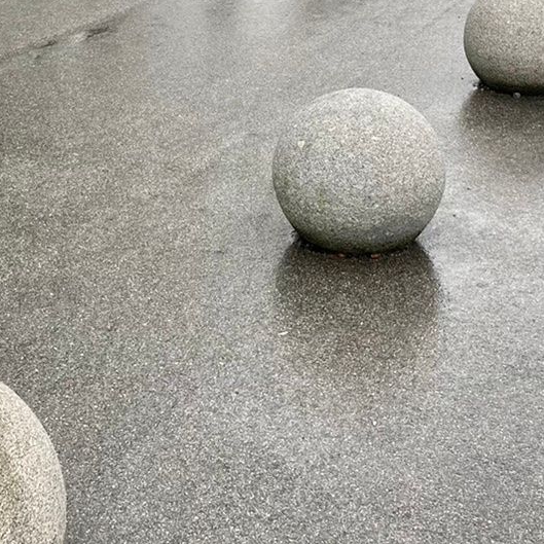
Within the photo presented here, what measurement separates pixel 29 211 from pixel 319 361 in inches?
80.5

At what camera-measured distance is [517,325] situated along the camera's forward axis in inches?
217

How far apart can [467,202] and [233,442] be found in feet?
8.47

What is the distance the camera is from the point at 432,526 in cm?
417

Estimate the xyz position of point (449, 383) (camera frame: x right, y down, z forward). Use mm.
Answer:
(598, 371, 5051)

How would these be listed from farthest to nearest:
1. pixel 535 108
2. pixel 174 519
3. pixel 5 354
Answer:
pixel 535 108, pixel 5 354, pixel 174 519

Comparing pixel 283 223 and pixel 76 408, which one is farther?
pixel 283 223

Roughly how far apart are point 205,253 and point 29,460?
269cm

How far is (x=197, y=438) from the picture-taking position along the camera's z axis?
4658mm

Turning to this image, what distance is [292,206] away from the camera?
242 inches

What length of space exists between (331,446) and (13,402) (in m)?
1.27

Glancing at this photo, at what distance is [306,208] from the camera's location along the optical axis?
19.9 ft

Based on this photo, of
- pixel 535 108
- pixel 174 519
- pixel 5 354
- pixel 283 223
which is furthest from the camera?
pixel 535 108

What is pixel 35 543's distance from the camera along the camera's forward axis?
11.5 ft

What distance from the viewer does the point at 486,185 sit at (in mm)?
7061

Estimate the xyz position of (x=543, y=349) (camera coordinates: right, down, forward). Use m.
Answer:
(0.96, 0.27, 5.30)

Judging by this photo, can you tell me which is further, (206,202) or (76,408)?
(206,202)

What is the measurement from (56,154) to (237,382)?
112 inches

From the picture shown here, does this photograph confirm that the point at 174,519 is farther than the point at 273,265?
No

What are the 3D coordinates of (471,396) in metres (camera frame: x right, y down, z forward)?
(0.66, 0.41, 4.95)

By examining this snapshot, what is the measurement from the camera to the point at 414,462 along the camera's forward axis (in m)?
4.52

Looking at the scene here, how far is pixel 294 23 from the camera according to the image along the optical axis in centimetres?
1045

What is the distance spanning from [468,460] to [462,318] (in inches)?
43.8
